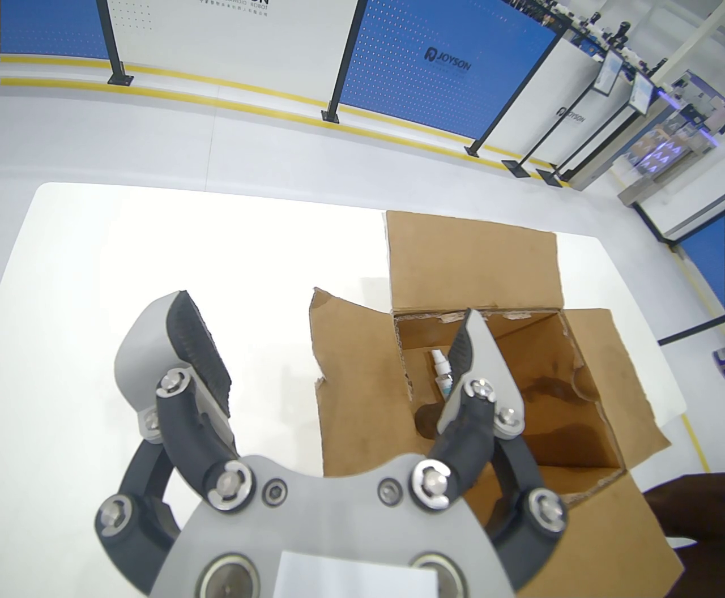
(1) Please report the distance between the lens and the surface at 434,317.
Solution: 32.7 cm.
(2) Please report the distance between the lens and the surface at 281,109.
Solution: 201.3 cm.
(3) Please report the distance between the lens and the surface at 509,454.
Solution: 8.7 cm.
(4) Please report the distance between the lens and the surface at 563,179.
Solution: 318.6 cm.
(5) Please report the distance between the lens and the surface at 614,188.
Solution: 366.8 cm.
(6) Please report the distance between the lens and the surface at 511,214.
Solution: 238.8 cm.
